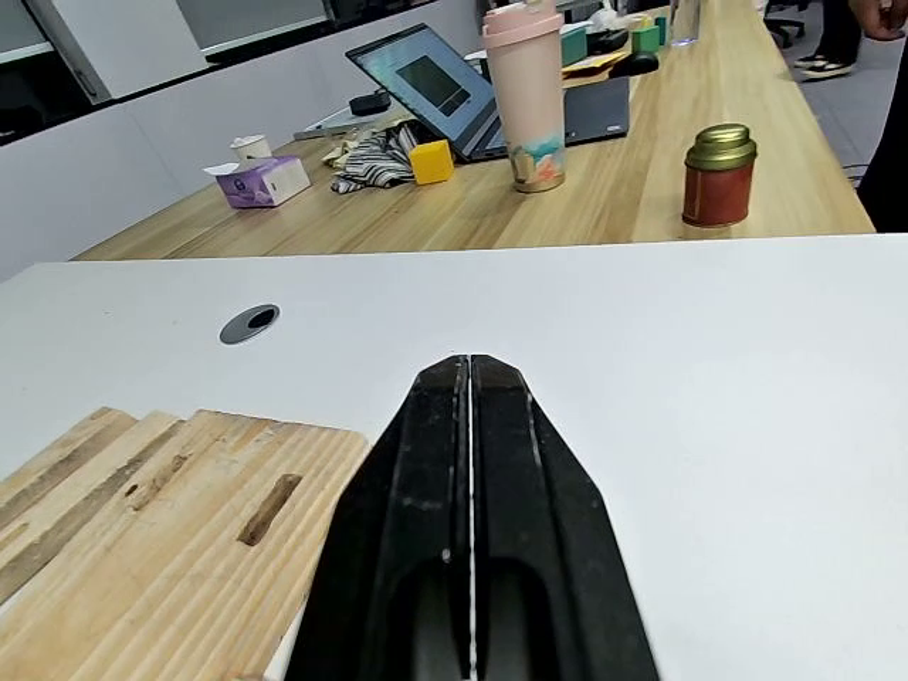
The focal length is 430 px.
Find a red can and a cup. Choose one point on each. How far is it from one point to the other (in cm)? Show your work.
Red can: at (720, 159), depth ≈ 33.7 cm
Cup: at (521, 39), depth ≈ 42.1 cm
Offset in the image plane ≈ 21.2 cm
Depth offset = 42.1 - 33.7 = 8.4 cm
Distance = sqrt(offset in the image plane^2 + depth offset^2) = sqrt(21.2^2 + 8.4^2) = 22.8 cm
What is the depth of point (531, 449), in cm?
6.6
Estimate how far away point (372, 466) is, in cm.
6.6
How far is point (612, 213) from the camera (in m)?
0.424
